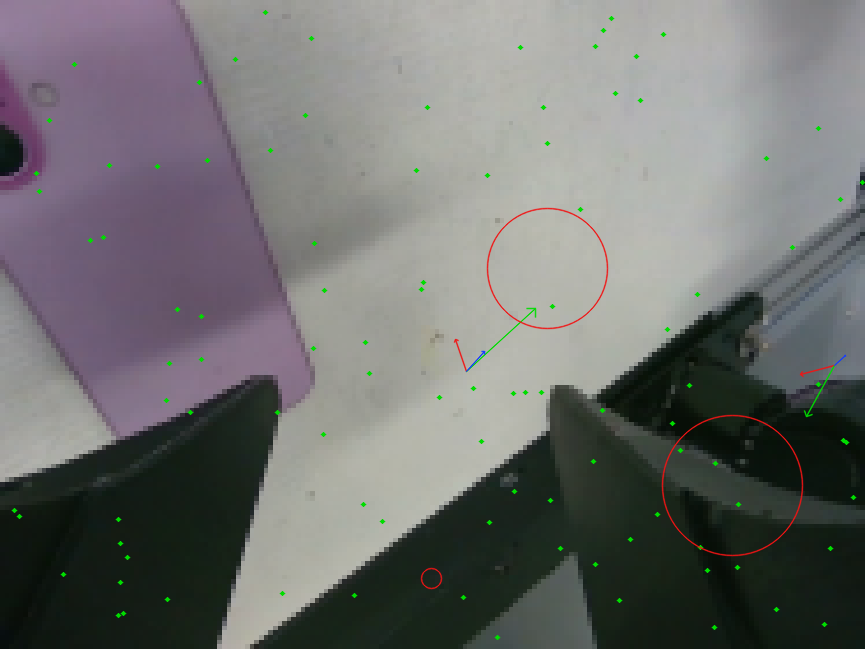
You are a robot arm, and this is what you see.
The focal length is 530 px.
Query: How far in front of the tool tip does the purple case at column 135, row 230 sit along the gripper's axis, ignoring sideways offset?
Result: That'd be 4.5 centimeters.
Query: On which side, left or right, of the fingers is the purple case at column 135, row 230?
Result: Left, judging by the image.
